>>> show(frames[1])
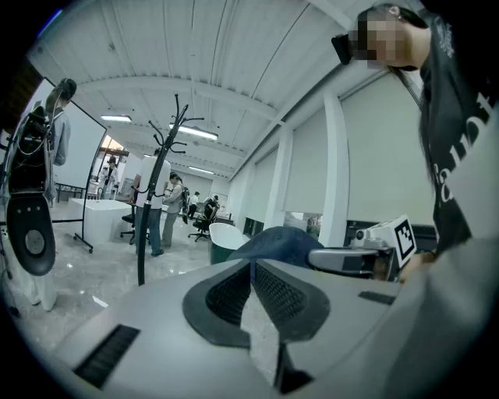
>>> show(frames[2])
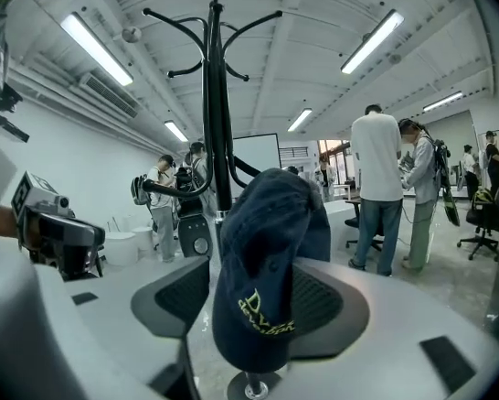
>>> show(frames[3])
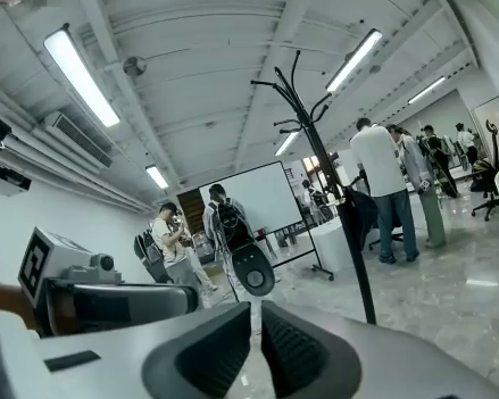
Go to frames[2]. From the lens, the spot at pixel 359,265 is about 4.0 ft away.
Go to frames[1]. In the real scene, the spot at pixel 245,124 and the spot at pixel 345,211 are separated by 8.4 ft, point to point.
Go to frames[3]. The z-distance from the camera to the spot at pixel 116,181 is 10.7 ft.
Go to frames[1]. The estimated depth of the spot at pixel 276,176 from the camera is 5.9 ft.
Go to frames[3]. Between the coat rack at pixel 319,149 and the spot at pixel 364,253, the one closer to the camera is the coat rack at pixel 319,149.
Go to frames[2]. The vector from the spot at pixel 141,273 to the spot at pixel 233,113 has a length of 12.3 ft.
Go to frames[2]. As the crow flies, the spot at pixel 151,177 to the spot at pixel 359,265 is 9.2 ft.
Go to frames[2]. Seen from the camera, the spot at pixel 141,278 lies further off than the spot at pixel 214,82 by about 3.9 ft.
